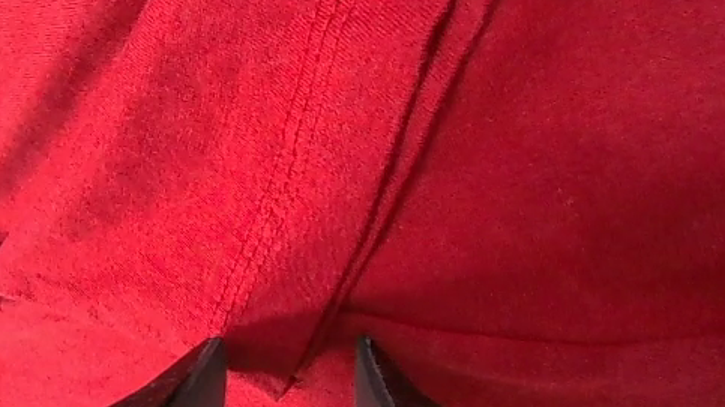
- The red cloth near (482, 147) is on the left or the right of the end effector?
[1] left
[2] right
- [2]
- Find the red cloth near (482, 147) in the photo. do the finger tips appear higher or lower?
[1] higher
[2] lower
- [2]
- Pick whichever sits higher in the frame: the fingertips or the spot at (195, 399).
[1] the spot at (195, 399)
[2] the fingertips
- [2]
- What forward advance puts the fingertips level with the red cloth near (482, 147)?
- 0.5 inches
